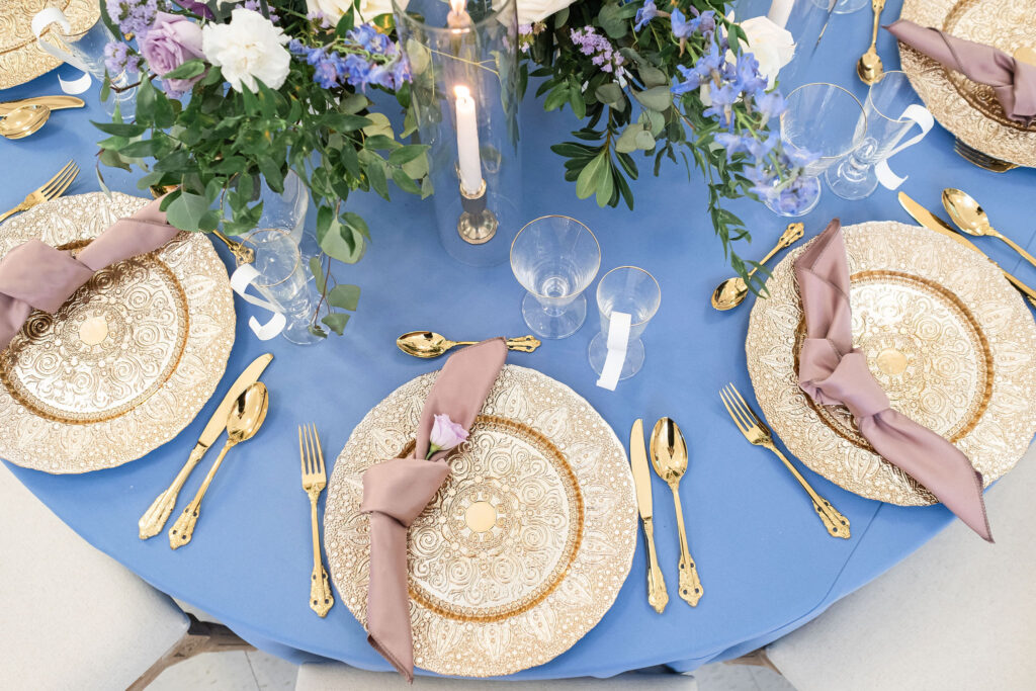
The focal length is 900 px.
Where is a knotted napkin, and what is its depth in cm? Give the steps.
Location: (413, 494)
Edges: (372, 643), (465, 348)
Apparent size = sqrt((465 - 372)^2 + (643 - 348)^2) = 309 px
Actual size: about 29.9 cm
Depth = focal length * actual size / apparent size = 900 * 29.9 / 309 = 87.1 cm
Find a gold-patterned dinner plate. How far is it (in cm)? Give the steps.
Location: (495, 526)
Edges: (355, 613), (622, 448)
Apparent size = sqrt((622 - 355)^2 + (613 - 448)^2) = 314 px
Actual size: about 31.4 cm
Depth = focal length * actual size / apparent size = 900 * 31.4 / 314 = 90.0 cm
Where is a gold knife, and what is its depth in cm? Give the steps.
Location: (646, 515)
Edges: (638, 418), (659, 612)
Apparent size = sqrt((659 - 638)^2 + (612 - 418)^2) = 195 px
Actual size: about 20.2 cm
Depth = focal length * actual size / apparent size = 900 * 20.2 / 195 = 93.2 cm
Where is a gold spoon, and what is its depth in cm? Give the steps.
Location: (672, 476)
Edges: (663, 418), (694, 606)
Apparent size = sqrt((694 - 663)^2 + (606 - 418)^2) = 191 px
Actual size: about 20.0 cm
Depth = focal length * actual size / apparent size = 900 * 20.0 / 191 = 94.2 cm
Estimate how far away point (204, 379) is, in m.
0.965
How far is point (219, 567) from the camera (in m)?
0.915
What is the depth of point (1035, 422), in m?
0.926
